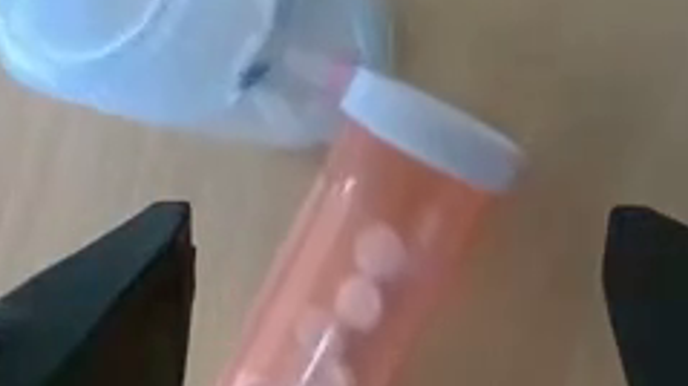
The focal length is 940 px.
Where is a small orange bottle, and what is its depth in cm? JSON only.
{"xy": [318, 352], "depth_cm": 13.9}
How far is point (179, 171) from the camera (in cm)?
16.6
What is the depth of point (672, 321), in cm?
8.9
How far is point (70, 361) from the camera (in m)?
0.068
